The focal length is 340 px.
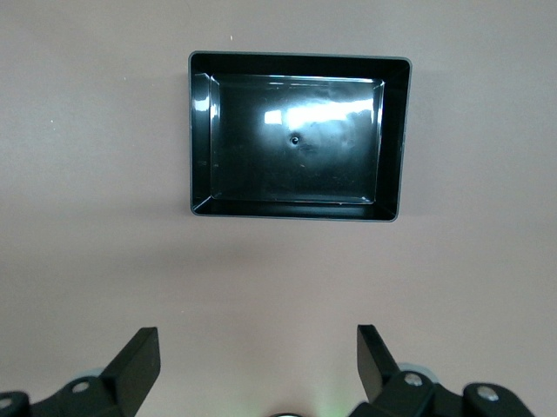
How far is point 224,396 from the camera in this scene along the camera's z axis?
2.252ft

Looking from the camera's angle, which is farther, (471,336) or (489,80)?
(471,336)

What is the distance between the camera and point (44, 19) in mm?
571

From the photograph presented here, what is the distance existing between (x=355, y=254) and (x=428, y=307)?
18.0cm

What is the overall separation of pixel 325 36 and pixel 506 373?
0.730 metres

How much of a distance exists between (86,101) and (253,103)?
297 millimetres

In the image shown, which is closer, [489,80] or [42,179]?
[489,80]

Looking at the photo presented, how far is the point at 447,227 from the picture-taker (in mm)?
617

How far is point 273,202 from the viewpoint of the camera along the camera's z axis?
613 mm

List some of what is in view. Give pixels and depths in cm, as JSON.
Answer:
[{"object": "black box", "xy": [396, 139], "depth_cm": 53.1}]

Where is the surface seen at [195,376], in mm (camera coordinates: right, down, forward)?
(-173, 339, 680)

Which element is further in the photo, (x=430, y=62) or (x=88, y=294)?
(x=88, y=294)

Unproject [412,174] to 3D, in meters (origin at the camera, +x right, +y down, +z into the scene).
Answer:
(0.236, -0.064, 0.602)

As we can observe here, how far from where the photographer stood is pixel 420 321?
2.129 feet

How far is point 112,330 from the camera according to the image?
66.6cm

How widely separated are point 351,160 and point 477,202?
0.244 metres

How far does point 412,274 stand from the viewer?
63.4 centimetres

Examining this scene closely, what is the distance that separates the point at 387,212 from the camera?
1.778 feet
